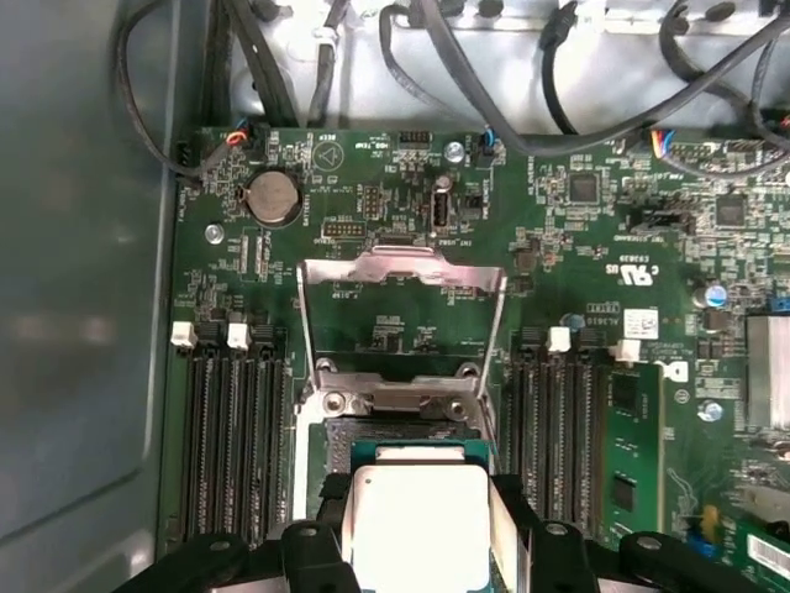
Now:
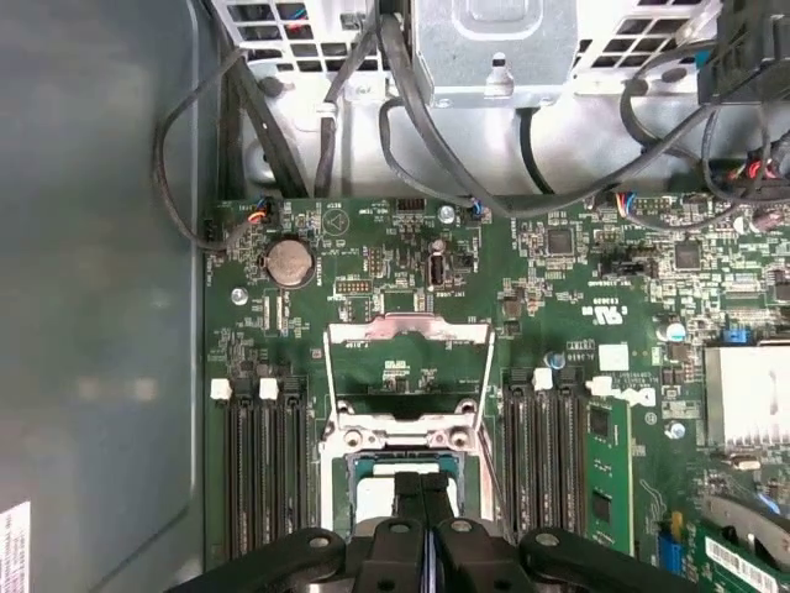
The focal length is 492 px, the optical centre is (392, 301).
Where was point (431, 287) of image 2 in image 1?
[433, 232]
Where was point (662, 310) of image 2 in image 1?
[699, 272]
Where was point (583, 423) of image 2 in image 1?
[603, 396]
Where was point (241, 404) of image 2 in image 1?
[206, 353]
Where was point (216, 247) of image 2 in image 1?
[189, 173]
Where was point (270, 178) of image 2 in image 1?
[259, 109]
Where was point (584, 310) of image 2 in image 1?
[608, 268]
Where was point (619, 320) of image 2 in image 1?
[648, 281]
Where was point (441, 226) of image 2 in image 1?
[447, 165]
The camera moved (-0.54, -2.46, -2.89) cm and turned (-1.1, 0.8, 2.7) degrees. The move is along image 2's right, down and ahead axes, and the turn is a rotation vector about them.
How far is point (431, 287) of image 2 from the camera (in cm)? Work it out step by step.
In image 1: (433, 232)
Lens distortion: small
With the camera's turn undone = (433, 232) rotated by (1.1, -0.8, -2.7) degrees = (423, 221)
Disparity in y = 221 - 287 = -66 px
Pixels from centre = 221 - 301 = -80 px
Depth = (focal length * move down - pixels from centre * move ahead) / disparity = (492 * (-2.46) - (-80) * (-2.89)) / (-66) = (-1210.32 - 231.2) / (-66) = -1441.52 / (-66) = 21.8 cm
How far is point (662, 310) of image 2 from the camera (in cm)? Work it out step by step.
In image 1: (699, 272)
Lens distortion: small
With the camera's turn undone = (699, 272) rotated by (1.1, -0.8, -2.7) degrees = (688, 249)
Disparity in y = 249 - 310 = -61 px
Pixels from centre = 249 - 301 = -52 px
Depth = (focal length * move down - pixels from centre * move ahead) / disparity = (492 * (-2.46) - (-52) * (-2.89)) / (-61) = (-1210.32 - 150.28) / (-61) = -1360.6 / (-61) = 22.3 cm
